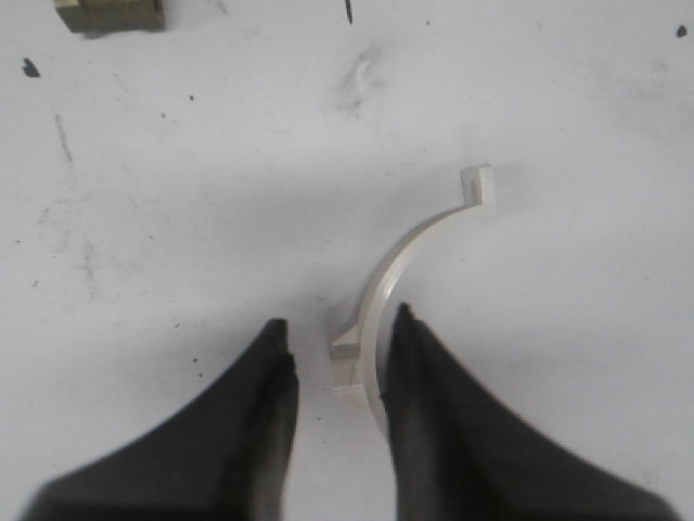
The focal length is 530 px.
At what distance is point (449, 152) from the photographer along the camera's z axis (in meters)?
0.225

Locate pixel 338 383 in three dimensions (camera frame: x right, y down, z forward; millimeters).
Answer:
(-4, 57, 206)

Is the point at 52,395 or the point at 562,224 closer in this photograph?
the point at 52,395

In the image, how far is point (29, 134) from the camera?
20.9 cm

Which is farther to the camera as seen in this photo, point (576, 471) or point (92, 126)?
point (92, 126)

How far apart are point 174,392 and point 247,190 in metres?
0.086

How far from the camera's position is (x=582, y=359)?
0.230 m

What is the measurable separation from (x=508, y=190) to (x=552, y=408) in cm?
9.5

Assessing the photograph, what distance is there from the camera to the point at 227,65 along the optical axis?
0.712 ft

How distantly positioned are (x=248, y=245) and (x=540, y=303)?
0.126m

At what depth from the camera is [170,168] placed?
0.214 metres

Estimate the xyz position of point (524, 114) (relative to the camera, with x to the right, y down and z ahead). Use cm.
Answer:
(7.6, -5.2, 22.9)

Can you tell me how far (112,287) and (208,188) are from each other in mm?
54

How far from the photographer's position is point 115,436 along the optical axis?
0.211 m

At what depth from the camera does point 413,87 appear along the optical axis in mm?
225

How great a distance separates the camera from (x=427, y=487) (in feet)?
0.283

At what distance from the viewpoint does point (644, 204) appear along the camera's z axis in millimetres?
234

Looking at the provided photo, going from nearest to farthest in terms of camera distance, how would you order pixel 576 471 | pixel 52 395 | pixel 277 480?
pixel 576 471
pixel 277 480
pixel 52 395

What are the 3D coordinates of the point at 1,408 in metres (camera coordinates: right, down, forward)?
(-0.134, 0.067, 0.207)

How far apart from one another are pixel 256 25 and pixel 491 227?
0.129 m

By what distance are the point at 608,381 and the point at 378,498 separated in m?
0.110

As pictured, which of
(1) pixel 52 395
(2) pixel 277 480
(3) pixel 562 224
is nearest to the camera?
(2) pixel 277 480

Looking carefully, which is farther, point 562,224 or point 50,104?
point 562,224
